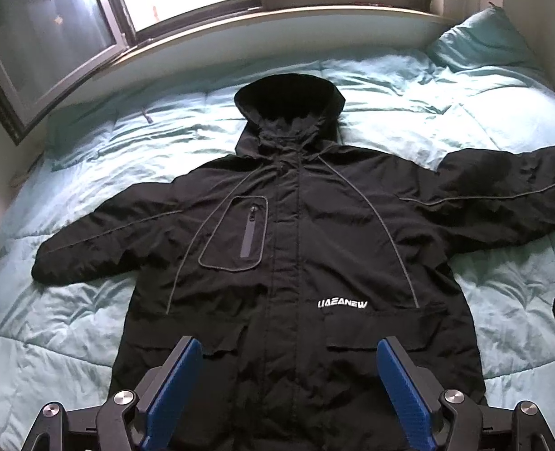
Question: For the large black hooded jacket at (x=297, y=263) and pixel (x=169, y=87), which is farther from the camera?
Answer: pixel (x=169, y=87)

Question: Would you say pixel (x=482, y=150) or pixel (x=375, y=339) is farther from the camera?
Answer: pixel (x=482, y=150)

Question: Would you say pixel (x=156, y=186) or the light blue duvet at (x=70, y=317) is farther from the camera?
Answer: pixel (x=156, y=186)

